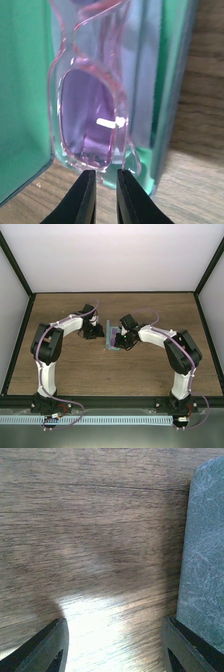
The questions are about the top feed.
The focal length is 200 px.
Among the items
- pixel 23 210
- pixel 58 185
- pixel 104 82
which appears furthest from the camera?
pixel 23 210

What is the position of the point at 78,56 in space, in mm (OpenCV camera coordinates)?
(-17, -29, 101)

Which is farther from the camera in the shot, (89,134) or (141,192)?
(89,134)

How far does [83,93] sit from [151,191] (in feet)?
0.229

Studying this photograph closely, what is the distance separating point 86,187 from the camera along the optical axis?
0.244 ft

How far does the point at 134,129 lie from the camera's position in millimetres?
108

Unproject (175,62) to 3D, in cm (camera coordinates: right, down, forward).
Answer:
(2.9, -2.2, 9.0)

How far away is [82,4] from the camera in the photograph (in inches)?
3.64

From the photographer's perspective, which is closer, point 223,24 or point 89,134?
point 223,24

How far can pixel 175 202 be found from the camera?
4.58 inches

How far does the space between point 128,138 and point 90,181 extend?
0.121 feet

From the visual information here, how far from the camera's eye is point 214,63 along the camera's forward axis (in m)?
0.087

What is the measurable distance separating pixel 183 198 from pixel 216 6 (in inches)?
3.79

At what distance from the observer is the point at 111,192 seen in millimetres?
138

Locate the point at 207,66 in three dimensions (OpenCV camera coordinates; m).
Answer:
(0.042, -0.020, 0.089)

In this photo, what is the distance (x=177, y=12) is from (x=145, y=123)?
0.174ft

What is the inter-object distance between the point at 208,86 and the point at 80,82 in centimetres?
6.2

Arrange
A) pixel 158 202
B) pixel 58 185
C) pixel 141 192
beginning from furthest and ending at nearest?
pixel 58 185, pixel 158 202, pixel 141 192

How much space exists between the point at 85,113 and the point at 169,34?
57 mm

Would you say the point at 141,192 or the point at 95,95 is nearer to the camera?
the point at 141,192

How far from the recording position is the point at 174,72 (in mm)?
92

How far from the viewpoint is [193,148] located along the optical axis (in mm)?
102

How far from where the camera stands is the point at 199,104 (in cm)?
9.5
